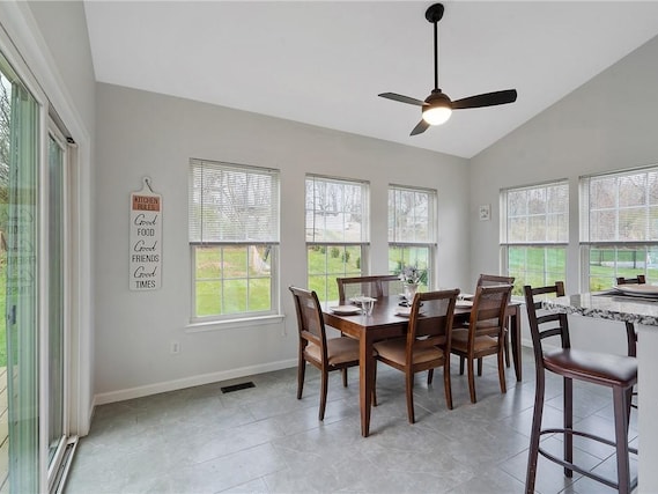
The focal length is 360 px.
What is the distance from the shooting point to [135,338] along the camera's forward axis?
3.10 meters

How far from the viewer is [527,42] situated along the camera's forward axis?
9.92 ft

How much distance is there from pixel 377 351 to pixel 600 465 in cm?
151

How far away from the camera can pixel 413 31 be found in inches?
110

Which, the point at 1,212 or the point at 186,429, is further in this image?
the point at 186,429

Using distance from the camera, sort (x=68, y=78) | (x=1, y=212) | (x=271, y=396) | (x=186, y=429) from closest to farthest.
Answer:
(x=1, y=212) → (x=68, y=78) → (x=186, y=429) → (x=271, y=396)

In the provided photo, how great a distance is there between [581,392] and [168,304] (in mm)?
3648

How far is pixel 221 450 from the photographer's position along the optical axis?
7.53ft

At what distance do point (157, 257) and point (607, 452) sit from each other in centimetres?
351

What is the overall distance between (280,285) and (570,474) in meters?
2.69

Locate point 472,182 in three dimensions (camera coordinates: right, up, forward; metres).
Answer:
(2.01, 0.91, 5.02)

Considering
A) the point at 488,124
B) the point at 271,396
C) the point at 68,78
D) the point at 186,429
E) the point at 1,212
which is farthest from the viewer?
the point at 488,124

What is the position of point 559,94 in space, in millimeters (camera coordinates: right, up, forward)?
(2507, 1660, 3861)

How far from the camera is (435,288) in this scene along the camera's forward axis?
4.81 meters

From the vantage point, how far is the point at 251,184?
359 centimetres

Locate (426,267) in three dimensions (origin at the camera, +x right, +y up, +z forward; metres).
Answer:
(1.30, -0.28, 4.80)

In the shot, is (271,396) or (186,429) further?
(271,396)

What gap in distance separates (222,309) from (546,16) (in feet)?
12.1

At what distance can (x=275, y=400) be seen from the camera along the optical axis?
2.98 m

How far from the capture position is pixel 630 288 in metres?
1.64

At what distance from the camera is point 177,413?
110 inches

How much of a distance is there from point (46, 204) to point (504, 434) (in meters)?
2.97

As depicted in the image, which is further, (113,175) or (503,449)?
(113,175)
